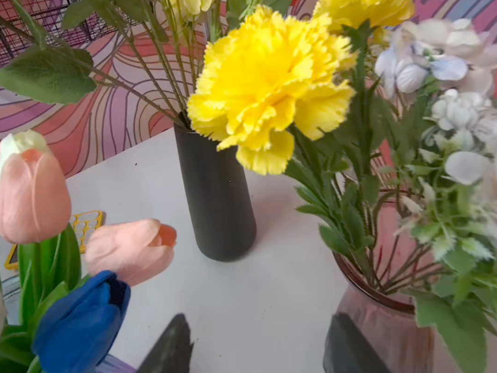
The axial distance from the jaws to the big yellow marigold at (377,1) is 16.4 cm.
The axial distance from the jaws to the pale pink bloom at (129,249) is 6.2 cm.
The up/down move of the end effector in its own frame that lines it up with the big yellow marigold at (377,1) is 7.9 cm up.
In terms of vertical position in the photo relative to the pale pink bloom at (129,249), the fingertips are further down.
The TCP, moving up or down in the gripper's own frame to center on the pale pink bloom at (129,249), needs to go 2.7 cm down.
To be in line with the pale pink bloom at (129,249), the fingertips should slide 6.9 cm left.
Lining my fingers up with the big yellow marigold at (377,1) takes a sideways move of 7.7 cm right.
